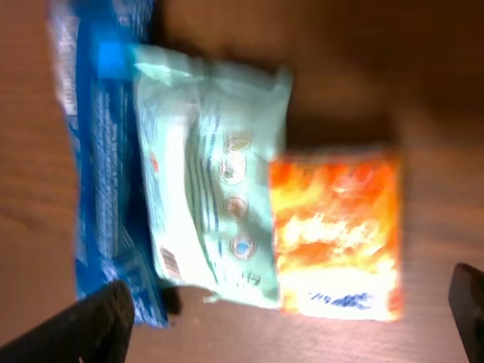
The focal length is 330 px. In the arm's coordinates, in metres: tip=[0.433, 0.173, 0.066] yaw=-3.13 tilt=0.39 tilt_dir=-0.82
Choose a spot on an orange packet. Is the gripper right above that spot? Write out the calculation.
Orange packet: pixel (335, 192)
Where the gripper would land: (311, 246)
Gap right in the picture ≈ 0.009 m
Gap up in the picture ≈ 0.025 m
Picture right, in the arm's axes = (cos(yaw), sin(yaw)) = (cos(-3.13), sin(-3.13)) = (-1.000, -0.012)
Picture up, in the arm's axes = (-sin(yaw), cos(yaw)) = (0.012, -1.000)
Move = gap right × picture right + gap up × picture up = 0.009 × (-1.000, -0.012) + 0.025 × (0.012, -1.000) = (-0.009, -0.025) m
New position = tip + move = (0.433, 0.173) + (-0.009, -0.025) = (0.424, 0.148) m
Length of the move = √((-0.009)² + (-0.025)²) = 0.027 m
Lined up (within 0.02 m)? 0.027 ≥ 0.02, so no
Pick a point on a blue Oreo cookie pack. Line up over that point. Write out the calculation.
Blue Oreo cookie pack: pixel (95, 24)
Where the gripper would land: (311, 246)
Gap right in the picture ≈ -0.097 m
Gap up in the picture ≈ 0.095 m
Picture right, in the arm's axes = (cos(yaw), sin(yaw)) = (cos(-3.13), sin(-3.13)) = (-1.000, -0.012)
Picture up, in the arm's axes = (-sin(yaw), cos(yaw)) = (0.012, -1.000)
Move = gap right × picture right + gap up × picture up = -0.097 × (-1.000, -0.012) + 0.095 × (0.012, -1.000) = (0.098, -0.094) m
New position = tip + move = (0.433, 0.173) + (0.098, -0.094) = (0.531, 0.079) m
Length of the move = √(0.098² + (-0.094)²) = 0.136 m
Already lined up (within 0.02 m)? 0.136 ≥ 0.02, so no
